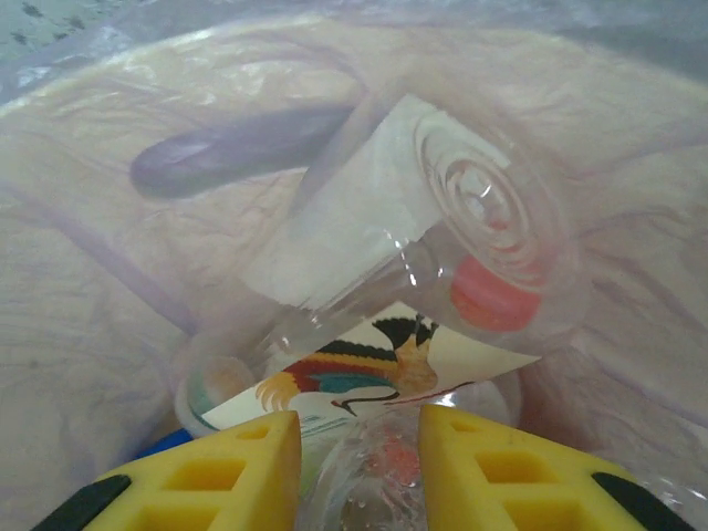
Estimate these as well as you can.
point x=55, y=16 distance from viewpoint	37.0 cm
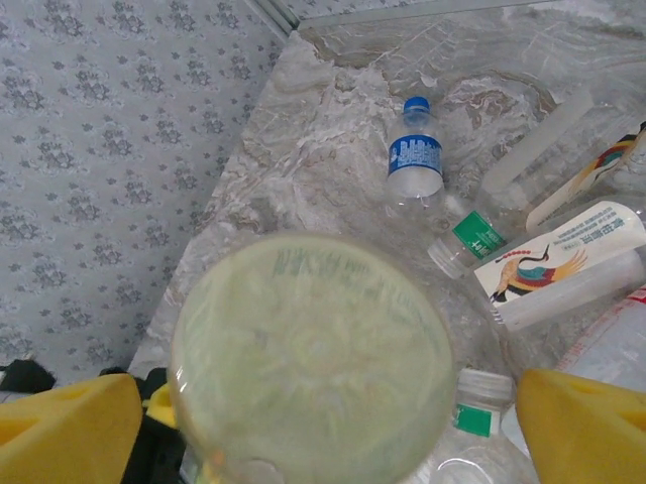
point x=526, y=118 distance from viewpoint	40.4 cm
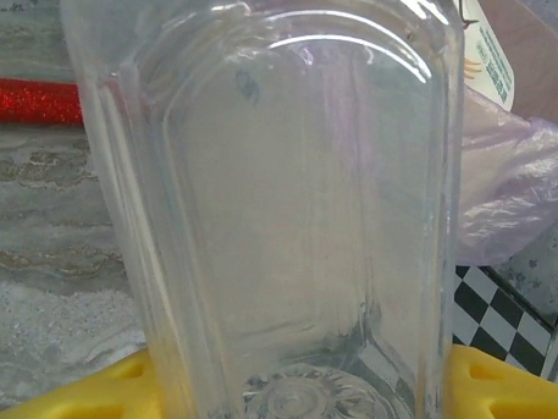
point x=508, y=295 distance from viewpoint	55.5 cm
